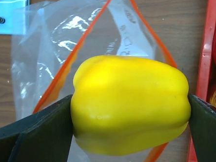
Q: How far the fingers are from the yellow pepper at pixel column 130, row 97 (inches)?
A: around 1.4 inches
